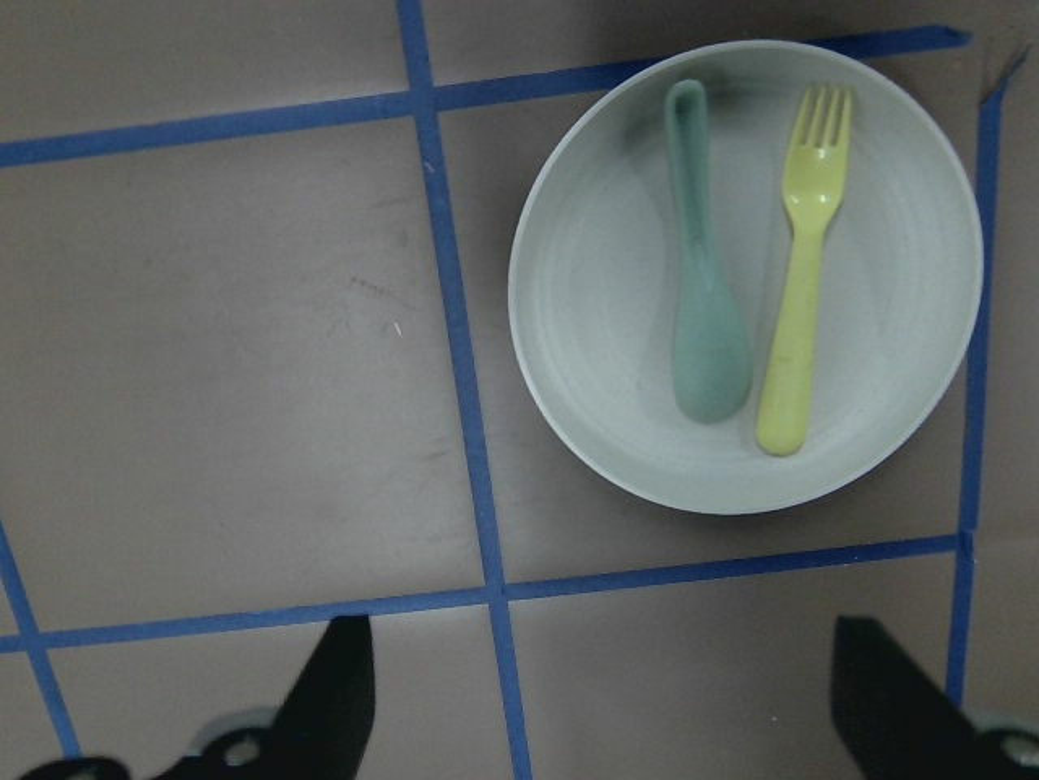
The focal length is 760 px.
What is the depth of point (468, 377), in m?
0.35
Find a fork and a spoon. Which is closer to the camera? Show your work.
Fork: pixel (820, 138), depth ≈ 31.3 cm
Spoon: pixel (711, 366), depth ≈ 34.6 cm
Compare the depths: 31.3 < 34.6
Answer: fork
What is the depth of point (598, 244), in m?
0.34
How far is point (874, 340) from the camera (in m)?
0.36
